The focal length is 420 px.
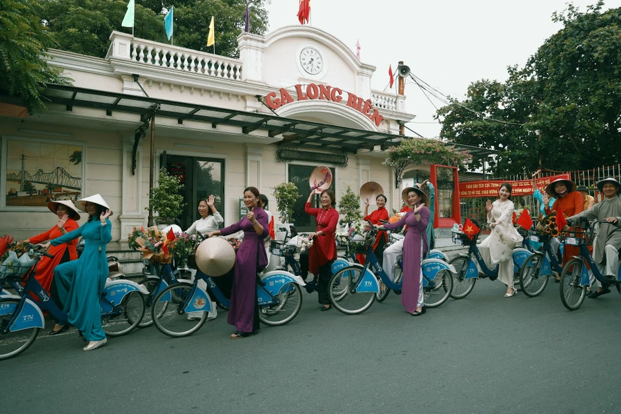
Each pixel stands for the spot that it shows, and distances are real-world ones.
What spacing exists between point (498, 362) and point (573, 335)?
1.39m

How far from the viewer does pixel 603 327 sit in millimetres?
4891

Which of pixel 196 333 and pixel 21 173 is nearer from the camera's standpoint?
pixel 196 333

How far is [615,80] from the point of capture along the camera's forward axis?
14.0m

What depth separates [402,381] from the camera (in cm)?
345

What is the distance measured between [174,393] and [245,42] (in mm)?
10585

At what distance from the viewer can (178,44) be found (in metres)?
17.4

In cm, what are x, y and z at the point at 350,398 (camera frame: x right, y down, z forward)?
(30, 144, 316)

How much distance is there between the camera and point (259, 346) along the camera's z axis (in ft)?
14.5

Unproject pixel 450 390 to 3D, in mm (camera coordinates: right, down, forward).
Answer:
(1089, 1426, 3266)

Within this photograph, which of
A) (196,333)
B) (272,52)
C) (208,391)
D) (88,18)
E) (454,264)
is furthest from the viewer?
(88,18)

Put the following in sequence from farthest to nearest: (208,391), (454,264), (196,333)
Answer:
(454,264) → (196,333) → (208,391)

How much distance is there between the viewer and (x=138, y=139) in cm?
1005

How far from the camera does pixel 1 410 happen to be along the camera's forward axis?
306 centimetres

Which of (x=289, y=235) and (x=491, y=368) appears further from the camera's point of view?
(x=289, y=235)

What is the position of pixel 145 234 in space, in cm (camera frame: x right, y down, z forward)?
(-204, 34, 519)

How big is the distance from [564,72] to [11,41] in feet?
54.2

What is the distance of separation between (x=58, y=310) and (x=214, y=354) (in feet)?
5.88

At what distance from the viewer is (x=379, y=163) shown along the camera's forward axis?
14.9m

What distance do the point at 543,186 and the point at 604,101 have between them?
4388 mm

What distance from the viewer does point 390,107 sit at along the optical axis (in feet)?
49.1

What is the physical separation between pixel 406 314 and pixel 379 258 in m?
1.58

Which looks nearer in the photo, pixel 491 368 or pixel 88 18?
pixel 491 368
